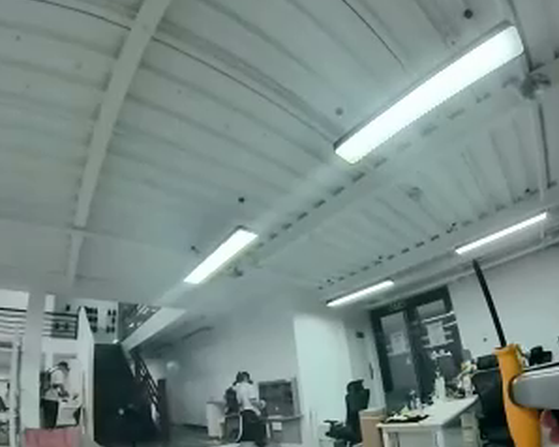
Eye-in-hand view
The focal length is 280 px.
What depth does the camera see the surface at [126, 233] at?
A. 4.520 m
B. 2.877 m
B. 2.877 m

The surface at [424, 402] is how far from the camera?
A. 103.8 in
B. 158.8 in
A. 103.8 in

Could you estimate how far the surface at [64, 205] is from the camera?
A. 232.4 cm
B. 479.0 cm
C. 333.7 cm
A. 232.4 cm

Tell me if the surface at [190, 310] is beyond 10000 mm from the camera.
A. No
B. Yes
A. No

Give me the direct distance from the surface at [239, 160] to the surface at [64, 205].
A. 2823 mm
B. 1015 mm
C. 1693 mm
C. 1693 mm

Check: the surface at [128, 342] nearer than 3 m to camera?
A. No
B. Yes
A. No

